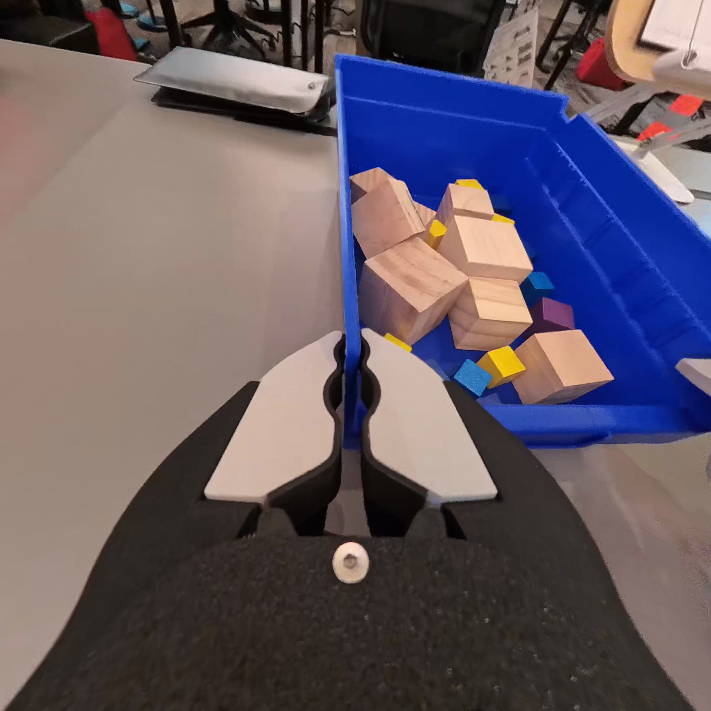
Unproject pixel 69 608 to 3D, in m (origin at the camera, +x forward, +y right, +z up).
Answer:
(0.129, -0.124, -0.109)

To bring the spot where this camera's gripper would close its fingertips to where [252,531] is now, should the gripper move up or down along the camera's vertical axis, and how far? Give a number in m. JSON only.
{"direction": "down", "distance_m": 0.044}

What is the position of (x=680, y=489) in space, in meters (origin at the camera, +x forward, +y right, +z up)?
(0.198, 0.216, -0.089)

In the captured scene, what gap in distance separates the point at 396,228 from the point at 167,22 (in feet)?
2.950

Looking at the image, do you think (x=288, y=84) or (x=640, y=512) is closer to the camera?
(x=640, y=512)

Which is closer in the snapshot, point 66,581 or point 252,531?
point 252,531

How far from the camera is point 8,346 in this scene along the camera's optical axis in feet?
0.598

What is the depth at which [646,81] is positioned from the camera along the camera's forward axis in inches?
12.01

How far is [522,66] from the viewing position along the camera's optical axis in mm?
1771

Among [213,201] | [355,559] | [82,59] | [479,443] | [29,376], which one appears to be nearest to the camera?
[355,559]

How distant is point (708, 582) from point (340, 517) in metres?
0.216

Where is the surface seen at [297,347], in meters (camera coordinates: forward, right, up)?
(0.211, -0.041, 0.005)

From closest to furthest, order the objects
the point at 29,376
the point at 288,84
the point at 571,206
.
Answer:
the point at 29,376
the point at 571,206
the point at 288,84

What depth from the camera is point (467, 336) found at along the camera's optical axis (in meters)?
0.214

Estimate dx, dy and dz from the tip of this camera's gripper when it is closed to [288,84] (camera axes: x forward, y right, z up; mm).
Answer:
(218, -80, 319)

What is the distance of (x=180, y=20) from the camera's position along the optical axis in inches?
92.82

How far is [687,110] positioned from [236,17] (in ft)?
8.923

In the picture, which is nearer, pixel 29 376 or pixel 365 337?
pixel 365 337

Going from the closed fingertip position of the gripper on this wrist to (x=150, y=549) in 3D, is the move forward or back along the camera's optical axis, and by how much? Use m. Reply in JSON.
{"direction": "back", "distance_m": 0.089}

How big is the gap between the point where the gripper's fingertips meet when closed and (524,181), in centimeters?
28.5

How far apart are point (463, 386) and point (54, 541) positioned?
22.6 centimetres

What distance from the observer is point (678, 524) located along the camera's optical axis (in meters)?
0.186

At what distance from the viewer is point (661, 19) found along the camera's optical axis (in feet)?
0.908

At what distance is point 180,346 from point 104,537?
0.358 ft

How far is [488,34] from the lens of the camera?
118.9 cm

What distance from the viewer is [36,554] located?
0.136 meters

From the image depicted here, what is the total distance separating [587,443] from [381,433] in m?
0.153
